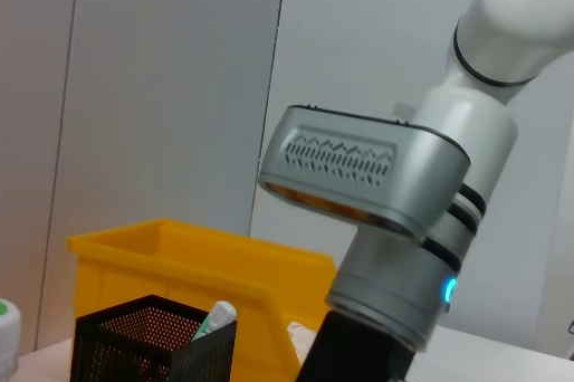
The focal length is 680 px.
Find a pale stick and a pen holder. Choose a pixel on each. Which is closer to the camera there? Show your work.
Pale stick: at (214, 316), depth ≈ 43.4 cm
Pen holder: at (131, 366), depth ≈ 39.0 cm
Depths: 39.0 < 43.4
Answer: pen holder
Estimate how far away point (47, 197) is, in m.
0.600
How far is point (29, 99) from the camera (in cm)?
56.3
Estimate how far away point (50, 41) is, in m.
0.573
